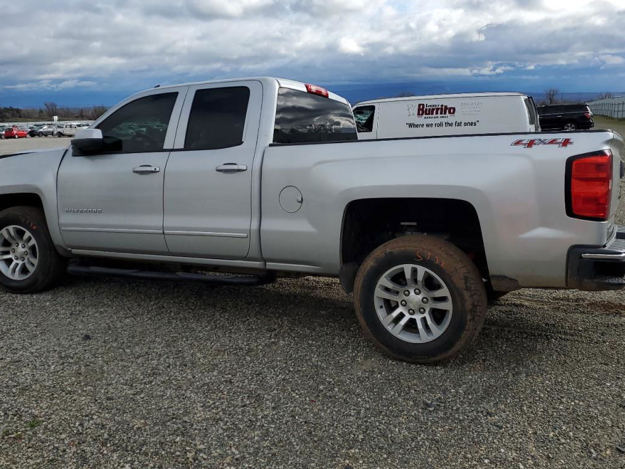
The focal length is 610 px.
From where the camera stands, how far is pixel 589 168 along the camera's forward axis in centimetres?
355

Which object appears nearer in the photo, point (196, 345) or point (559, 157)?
point (559, 157)

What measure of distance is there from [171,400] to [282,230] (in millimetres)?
1455

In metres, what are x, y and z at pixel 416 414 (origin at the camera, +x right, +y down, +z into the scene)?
(0.58, 1.01, 3.47)

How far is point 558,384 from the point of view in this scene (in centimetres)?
384

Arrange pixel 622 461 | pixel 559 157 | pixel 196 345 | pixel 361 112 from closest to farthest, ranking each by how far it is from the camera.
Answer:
pixel 622 461
pixel 559 157
pixel 196 345
pixel 361 112

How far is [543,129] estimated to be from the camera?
27333 millimetres

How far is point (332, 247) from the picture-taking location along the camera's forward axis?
14.2 ft

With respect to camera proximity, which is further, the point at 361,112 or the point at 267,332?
the point at 361,112

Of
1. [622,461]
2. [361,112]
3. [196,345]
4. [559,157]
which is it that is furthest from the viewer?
[361,112]

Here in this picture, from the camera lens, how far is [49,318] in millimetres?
5087

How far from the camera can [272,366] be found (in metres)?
4.13

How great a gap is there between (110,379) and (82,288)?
2.33 m

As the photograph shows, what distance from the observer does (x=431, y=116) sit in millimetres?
14285

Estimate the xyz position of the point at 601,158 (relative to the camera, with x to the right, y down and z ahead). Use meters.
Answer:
(1.65, -0.44, 3.53)

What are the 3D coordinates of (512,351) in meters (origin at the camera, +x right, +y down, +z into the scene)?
(1.41, 0.82, 4.38)

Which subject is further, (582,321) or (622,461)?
(582,321)

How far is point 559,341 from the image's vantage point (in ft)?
15.0

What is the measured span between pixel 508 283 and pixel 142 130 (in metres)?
3.26

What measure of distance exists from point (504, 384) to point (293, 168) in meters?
2.01

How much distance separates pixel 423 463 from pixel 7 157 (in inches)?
197

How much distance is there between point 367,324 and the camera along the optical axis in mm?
4189

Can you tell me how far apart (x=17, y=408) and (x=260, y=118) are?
2.61 metres
